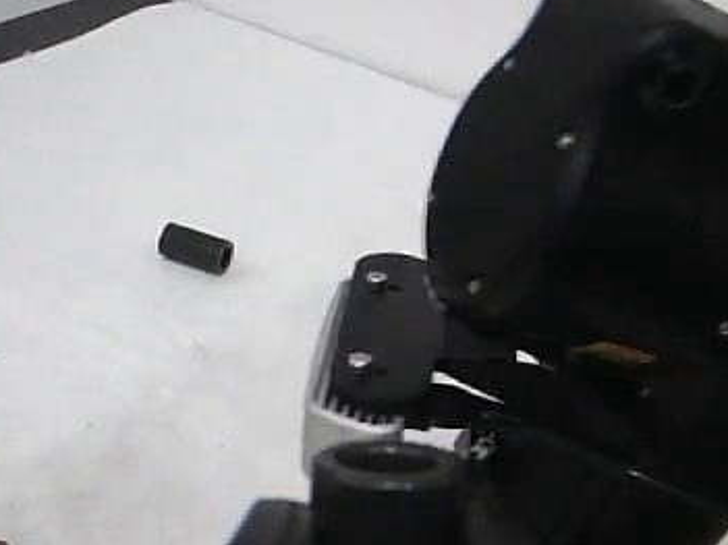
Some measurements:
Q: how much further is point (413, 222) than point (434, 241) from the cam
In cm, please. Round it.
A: 36 centimeters.
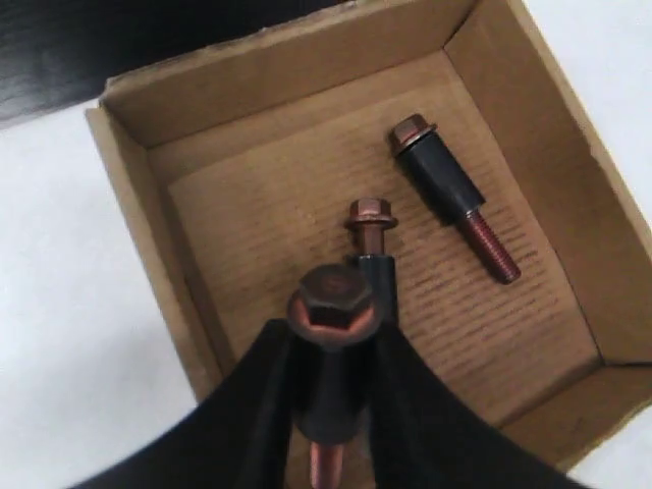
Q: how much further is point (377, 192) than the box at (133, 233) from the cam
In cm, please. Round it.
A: 6 centimeters.
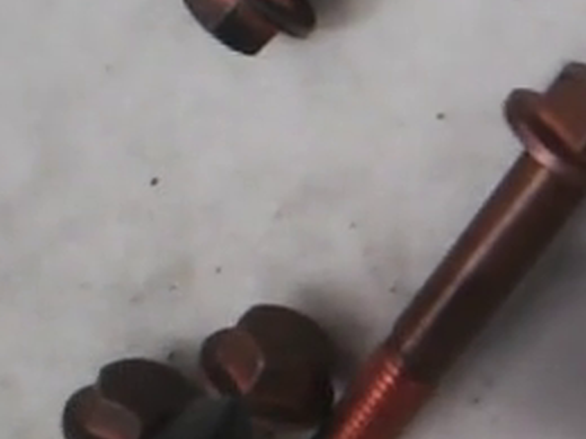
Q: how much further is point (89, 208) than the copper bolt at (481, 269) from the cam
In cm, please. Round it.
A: 4 centimeters.
